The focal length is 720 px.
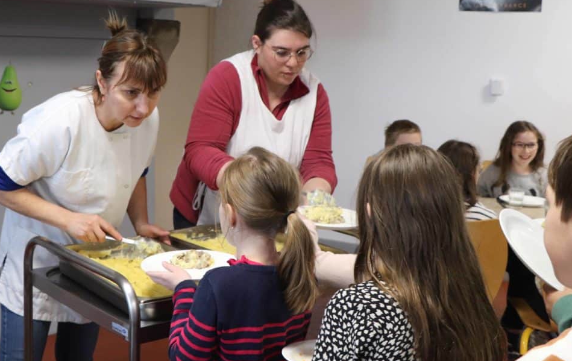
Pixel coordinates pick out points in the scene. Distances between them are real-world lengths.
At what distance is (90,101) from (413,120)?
3.29m

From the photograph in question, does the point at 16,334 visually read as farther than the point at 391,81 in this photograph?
No

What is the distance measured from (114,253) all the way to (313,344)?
676 millimetres

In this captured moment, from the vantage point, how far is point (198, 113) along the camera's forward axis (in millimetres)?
2330

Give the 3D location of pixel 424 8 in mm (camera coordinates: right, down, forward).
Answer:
(932, -1159, 4845)

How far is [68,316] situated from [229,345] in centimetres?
77

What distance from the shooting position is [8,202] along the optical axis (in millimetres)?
1940

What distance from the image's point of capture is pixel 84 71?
3.32 meters

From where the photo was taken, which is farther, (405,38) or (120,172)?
(405,38)

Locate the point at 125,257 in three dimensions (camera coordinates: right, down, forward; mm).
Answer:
(-424, 203, 1901)

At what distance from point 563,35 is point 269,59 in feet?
9.68

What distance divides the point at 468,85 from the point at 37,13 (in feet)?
9.40

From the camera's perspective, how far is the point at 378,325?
1241mm

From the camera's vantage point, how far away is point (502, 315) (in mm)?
3199

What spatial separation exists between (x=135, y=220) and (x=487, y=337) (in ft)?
4.22

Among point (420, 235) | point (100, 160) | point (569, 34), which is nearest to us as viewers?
point (420, 235)

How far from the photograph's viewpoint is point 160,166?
15.3 feet

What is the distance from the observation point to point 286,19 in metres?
2.29

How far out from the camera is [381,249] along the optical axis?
4.39 feet

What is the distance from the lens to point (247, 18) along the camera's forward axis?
4.72m

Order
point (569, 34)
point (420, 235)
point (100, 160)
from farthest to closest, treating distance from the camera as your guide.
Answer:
1. point (569, 34)
2. point (100, 160)
3. point (420, 235)

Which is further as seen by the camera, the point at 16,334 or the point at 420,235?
the point at 16,334

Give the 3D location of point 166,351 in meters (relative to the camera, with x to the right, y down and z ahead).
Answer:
(-0.56, 0.80, 3.36)
